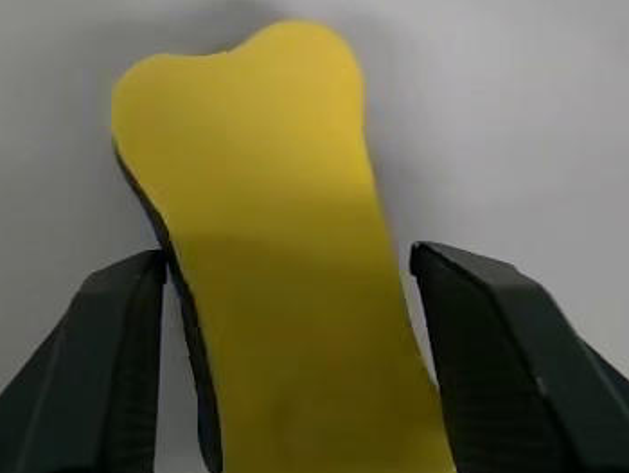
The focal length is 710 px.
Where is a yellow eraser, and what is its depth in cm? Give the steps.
Pixel: (239, 144)
Opposite edges: (184, 307), (392, 252)
Size in the image = √((392 − 184)² + (307 − 252)²) = 215 px
Actual size ≈ 3.0 cm
Distance = focal length × actual size / size in the image = 710 × 3.0 / 215 = 9.9 cm
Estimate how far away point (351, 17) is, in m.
0.127
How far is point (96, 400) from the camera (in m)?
0.067
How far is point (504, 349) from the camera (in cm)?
7.3
